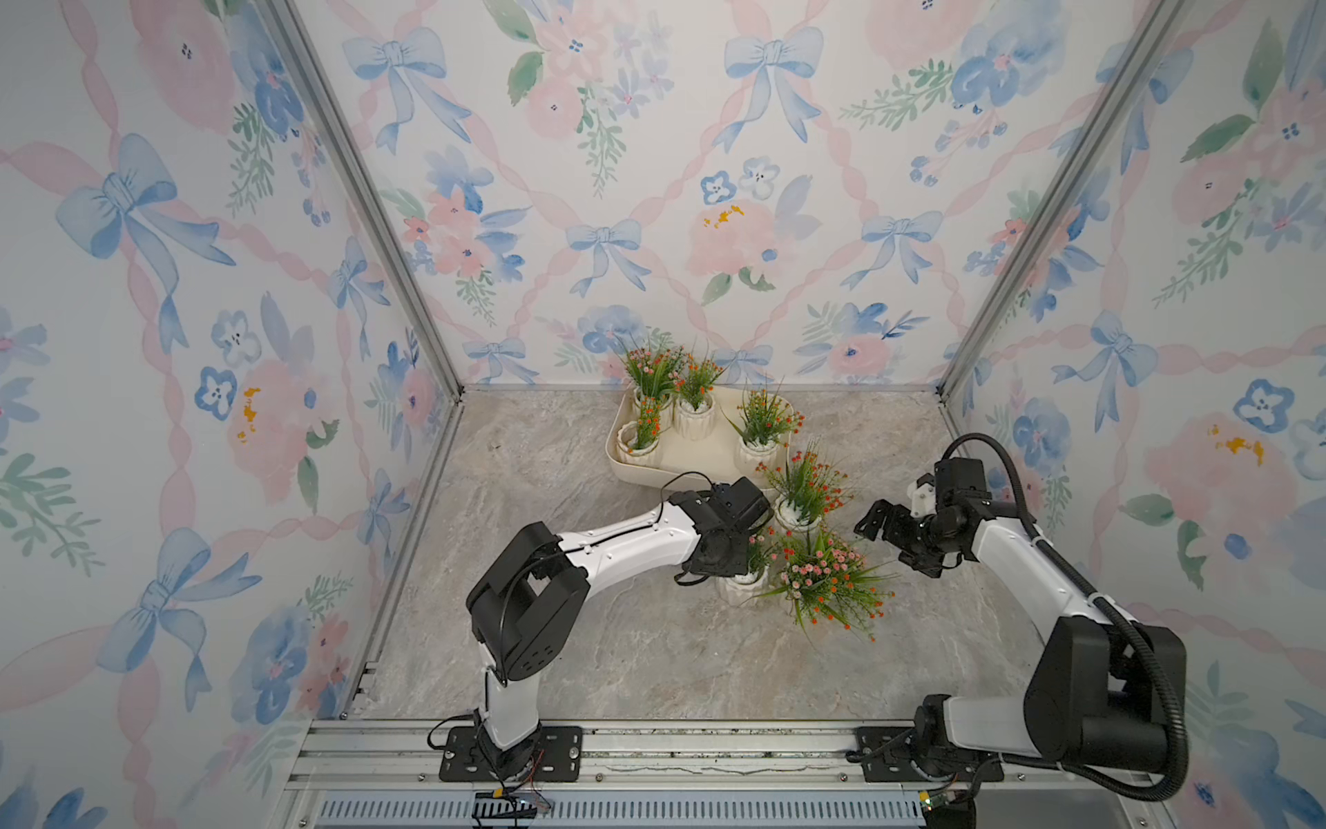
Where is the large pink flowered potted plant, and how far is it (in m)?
(827, 579), 0.763 m
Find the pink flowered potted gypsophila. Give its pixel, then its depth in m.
(651, 372), 1.042 m
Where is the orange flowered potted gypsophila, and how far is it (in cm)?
(642, 434), 102.9 cm
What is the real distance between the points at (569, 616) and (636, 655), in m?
0.421
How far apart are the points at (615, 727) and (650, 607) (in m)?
0.193
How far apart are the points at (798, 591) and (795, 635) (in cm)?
14.7
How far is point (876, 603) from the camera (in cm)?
76.0
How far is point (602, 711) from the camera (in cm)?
79.9
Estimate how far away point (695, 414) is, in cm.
109.0
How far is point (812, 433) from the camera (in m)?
1.155
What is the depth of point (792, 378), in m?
1.255
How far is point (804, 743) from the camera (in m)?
0.778
